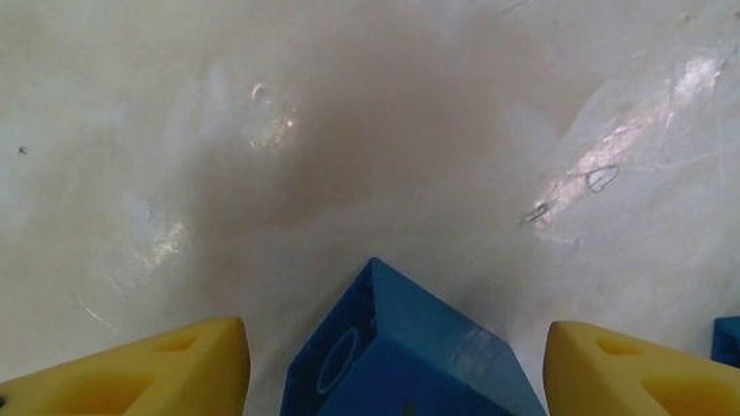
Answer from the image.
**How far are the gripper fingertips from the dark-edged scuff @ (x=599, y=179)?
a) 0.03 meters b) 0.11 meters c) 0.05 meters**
c

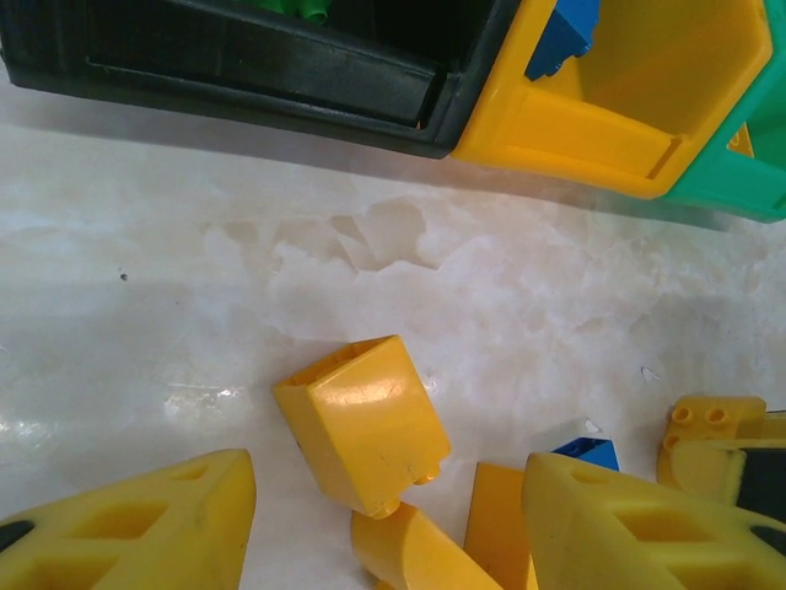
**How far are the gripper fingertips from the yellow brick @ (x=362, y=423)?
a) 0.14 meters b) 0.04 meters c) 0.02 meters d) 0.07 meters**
b

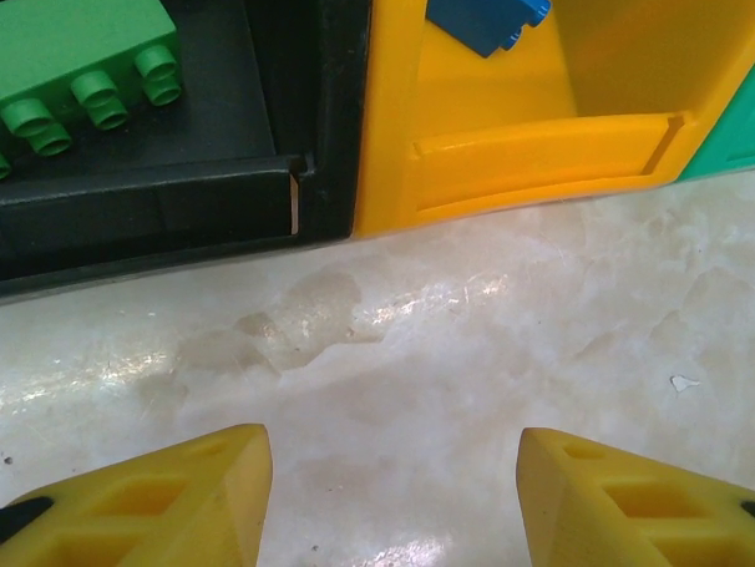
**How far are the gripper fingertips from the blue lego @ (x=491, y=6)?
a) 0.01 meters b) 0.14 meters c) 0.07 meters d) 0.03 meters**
b

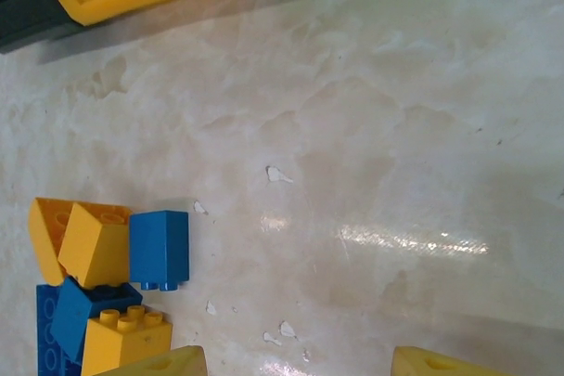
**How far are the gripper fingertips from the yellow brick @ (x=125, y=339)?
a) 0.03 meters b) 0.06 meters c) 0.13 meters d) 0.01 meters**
c

